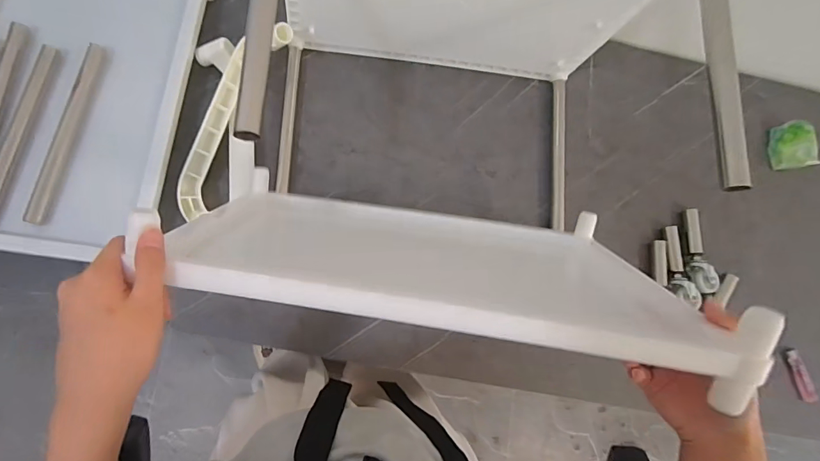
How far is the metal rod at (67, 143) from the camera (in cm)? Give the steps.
Opposite edges: (100, 46), (33, 225)
True size ≈ 26.0 cm
Size in pixels = √((100 - 33)² + (225 - 46)²) = 191 px
Focal length ≈ 430 px
Depth = focal length · true size / size in pixels = 430 · 26.0 / 191 = 58.5 cm
